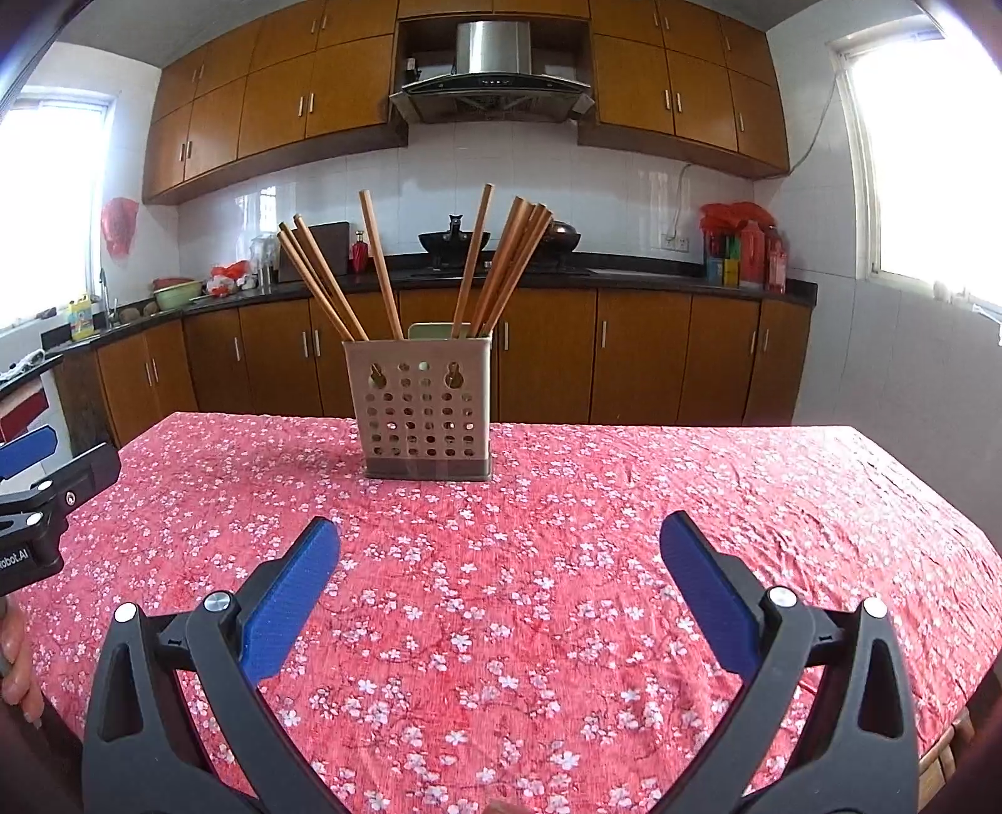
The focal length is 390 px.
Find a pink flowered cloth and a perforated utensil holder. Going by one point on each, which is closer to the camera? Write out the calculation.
Pink flowered cloth: at (502, 637), depth ≈ 21.2 cm
Perforated utensil holder: at (419, 394), depth ≈ 34.7 cm
Compare the depths: 21.2 < 34.7
Closer to the camera: pink flowered cloth
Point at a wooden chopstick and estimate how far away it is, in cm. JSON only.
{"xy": [311, 250], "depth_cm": 26.1}
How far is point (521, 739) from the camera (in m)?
0.144
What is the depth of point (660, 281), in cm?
143.3
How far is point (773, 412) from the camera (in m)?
1.634
